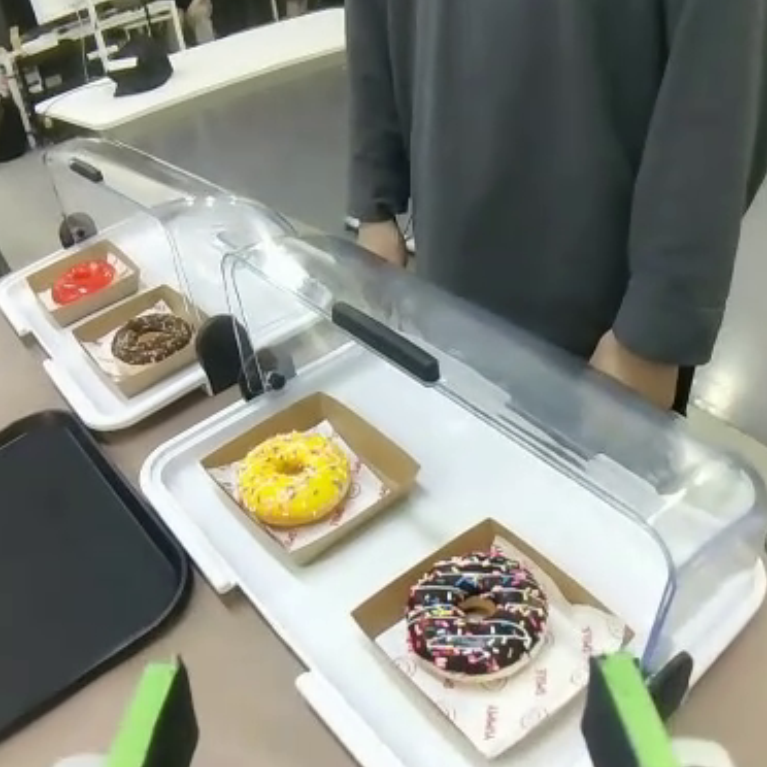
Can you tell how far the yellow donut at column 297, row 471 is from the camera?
0.608 m
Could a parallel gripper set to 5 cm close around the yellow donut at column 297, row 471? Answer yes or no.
No
